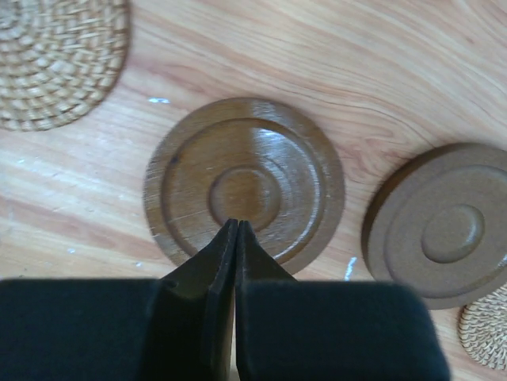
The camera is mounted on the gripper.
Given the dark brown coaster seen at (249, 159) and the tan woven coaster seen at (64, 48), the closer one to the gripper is the dark brown coaster.
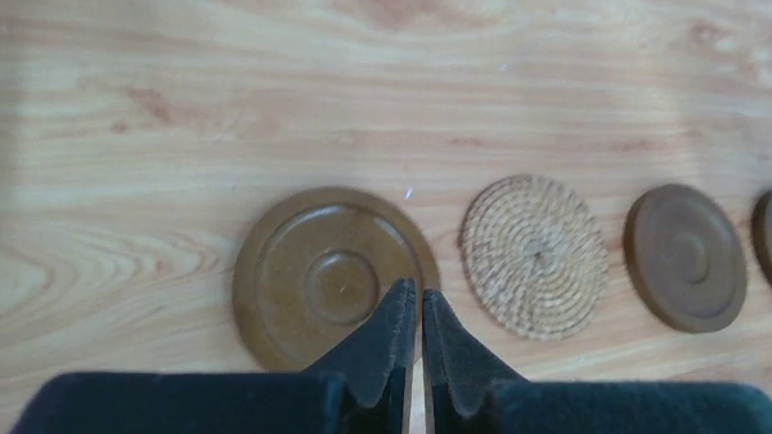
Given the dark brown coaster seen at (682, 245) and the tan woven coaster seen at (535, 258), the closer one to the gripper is the tan woven coaster.
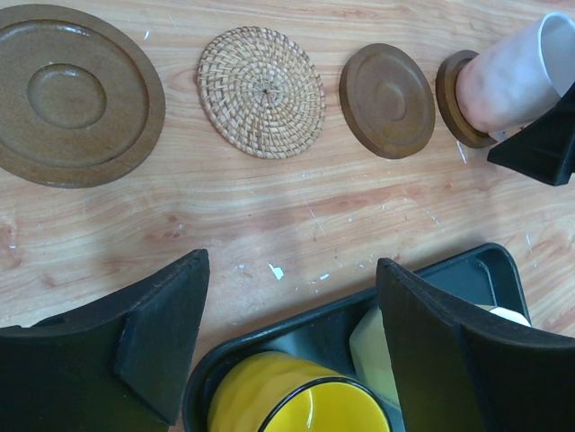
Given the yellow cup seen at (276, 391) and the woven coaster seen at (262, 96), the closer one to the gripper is the yellow cup.
